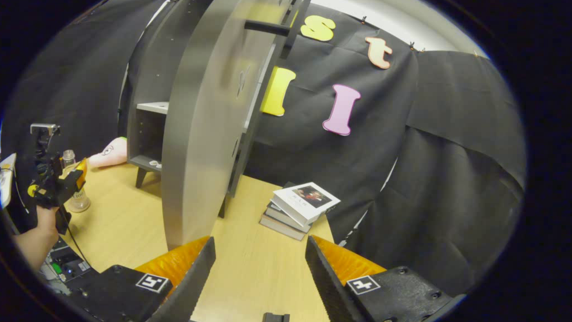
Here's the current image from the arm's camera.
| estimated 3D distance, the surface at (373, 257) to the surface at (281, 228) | 774 mm |
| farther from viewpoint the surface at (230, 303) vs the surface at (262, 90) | the surface at (262, 90) |
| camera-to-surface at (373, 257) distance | 904 mm |
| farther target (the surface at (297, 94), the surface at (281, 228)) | the surface at (297, 94) |
